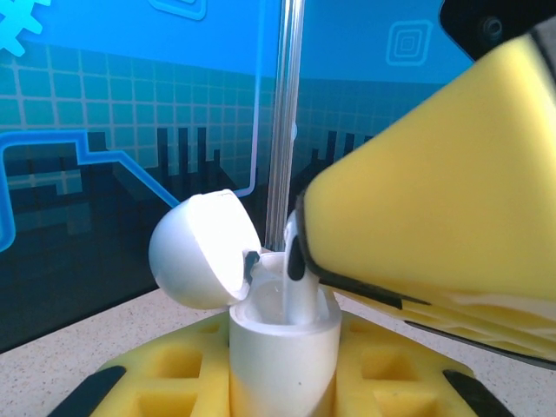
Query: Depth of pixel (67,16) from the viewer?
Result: Estimated at 43.4cm.
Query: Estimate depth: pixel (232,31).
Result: It's roughly 64.4cm from the lens.
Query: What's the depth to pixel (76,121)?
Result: Maybe 47.0cm.
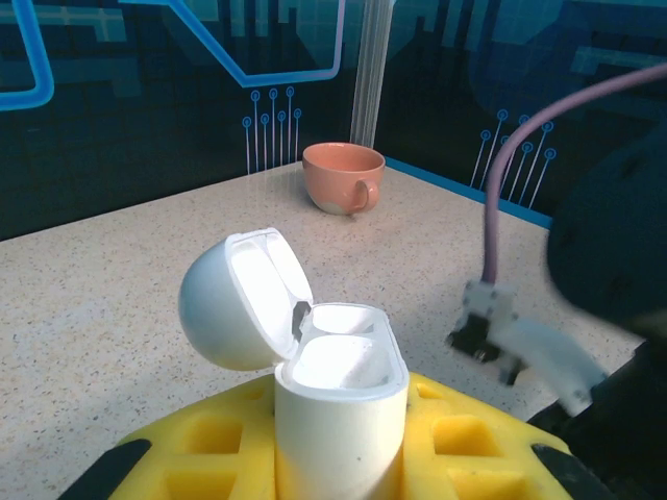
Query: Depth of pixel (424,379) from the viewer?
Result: Estimated at 8.1cm.
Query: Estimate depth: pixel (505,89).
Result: It's roughly 64.7cm from the lens.
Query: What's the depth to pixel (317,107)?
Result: Maybe 75.4cm.
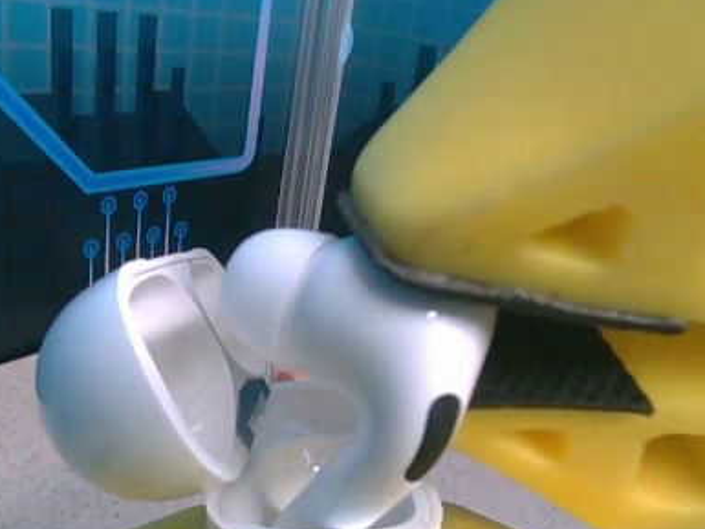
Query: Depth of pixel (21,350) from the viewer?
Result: Estimated at 62.0cm.
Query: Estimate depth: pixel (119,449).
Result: It's roughly 6.6cm from the lens.
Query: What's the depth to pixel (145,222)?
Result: Maybe 69.3cm.
